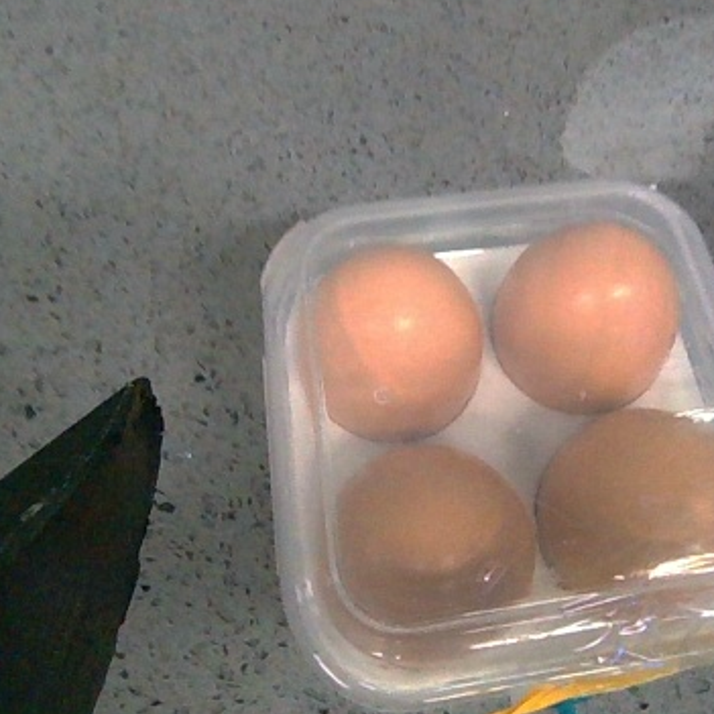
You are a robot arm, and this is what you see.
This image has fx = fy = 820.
Would the egg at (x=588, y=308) be described as being to the right of the gripper? (Y/N) Y.
The box at (x=629, y=629) doesn't move. Which direction in the frame, up or down, does the egg have to travel to reach it? Down.
which direction should the gripper slide sideways so it gets closer to the box at (x=629, y=629)? Right.
